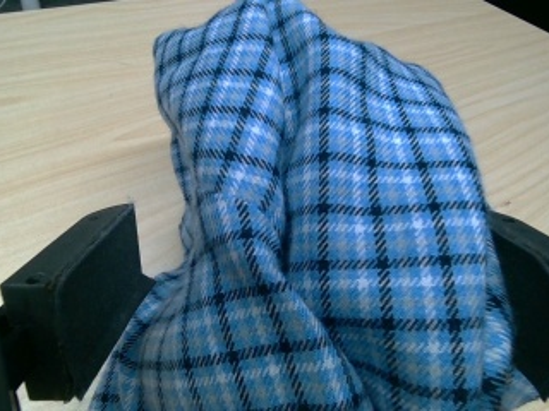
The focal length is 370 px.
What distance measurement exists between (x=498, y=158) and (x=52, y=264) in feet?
0.803

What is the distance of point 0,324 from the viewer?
2.46 inches

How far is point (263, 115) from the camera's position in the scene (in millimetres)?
83

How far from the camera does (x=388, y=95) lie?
88 millimetres

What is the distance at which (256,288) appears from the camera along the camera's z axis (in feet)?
0.230

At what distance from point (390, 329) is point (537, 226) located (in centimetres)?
17.3

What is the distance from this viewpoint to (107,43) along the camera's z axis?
25.4 cm

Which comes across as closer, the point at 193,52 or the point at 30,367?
the point at 30,367

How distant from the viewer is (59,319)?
6.2 cm

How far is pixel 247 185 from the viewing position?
76 mm

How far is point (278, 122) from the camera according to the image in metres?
0.084

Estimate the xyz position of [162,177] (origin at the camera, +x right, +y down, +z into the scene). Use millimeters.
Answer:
(-56, -14, 182)

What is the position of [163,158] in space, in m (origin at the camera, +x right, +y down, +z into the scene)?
(-0.057, -0.024, 0.190)

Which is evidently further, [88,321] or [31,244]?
[31,244]

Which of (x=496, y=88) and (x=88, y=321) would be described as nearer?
(x=88, y=321)

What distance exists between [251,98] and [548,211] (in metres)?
0.197

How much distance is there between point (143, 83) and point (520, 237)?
8.61 inches
